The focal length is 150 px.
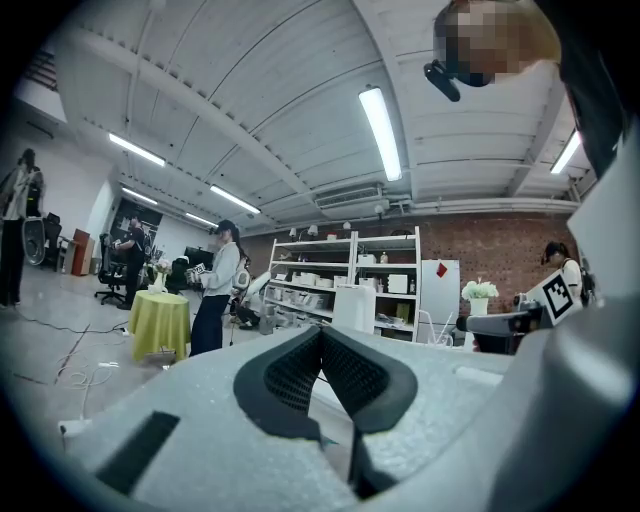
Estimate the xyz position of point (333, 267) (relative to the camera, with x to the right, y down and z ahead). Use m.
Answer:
(0.236, 0.277, 2.873)

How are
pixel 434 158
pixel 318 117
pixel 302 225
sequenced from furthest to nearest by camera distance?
pixel 302 225, pixel 434 158, pixel 318 117

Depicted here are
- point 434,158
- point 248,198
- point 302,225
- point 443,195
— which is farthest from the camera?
point 302,225

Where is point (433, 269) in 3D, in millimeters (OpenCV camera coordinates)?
(1554, 228, 1805)

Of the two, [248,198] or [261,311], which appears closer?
[261,311]

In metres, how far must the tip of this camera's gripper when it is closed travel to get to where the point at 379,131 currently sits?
1.787

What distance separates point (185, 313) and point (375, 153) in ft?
9.821

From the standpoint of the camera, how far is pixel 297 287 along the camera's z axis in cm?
321.0

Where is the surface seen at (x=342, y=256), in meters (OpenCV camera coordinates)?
(0.466, 0.075, 3.270)

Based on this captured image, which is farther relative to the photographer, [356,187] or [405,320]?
[356,187]

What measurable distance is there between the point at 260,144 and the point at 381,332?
3423mm

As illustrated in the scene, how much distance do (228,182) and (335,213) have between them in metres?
2.562

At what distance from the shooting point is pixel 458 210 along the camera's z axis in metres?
2.119

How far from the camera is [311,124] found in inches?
62.82

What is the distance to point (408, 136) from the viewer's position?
1344 mm

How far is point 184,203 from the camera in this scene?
3.910m

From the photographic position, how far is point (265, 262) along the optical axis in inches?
188.31

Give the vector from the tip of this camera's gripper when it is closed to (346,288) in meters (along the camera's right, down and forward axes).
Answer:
(0.076, 0.064, 0.377)

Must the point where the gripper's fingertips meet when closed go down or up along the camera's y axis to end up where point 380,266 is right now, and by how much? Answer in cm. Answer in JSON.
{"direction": "down", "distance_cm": 14.9}

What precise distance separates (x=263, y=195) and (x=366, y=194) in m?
2.425

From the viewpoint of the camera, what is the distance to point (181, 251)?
4817mm

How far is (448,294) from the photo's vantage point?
1622mm

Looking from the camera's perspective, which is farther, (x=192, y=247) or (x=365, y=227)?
(x=192, y=247)

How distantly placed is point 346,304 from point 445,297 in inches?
78.90

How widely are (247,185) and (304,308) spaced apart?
9.581 ft

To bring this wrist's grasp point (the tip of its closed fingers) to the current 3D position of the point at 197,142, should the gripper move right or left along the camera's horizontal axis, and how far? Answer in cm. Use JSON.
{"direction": "left", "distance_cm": 211.9}

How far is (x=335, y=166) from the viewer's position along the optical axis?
7.545 feet
